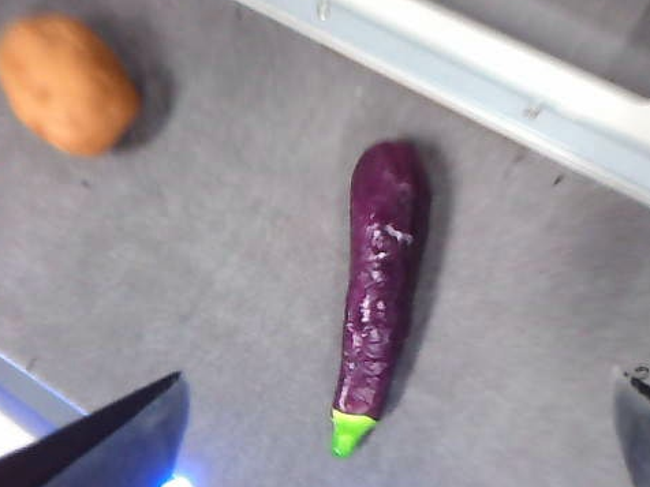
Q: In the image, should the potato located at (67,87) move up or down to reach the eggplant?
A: down
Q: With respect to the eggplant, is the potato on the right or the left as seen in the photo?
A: left
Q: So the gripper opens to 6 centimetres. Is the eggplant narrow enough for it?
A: yes
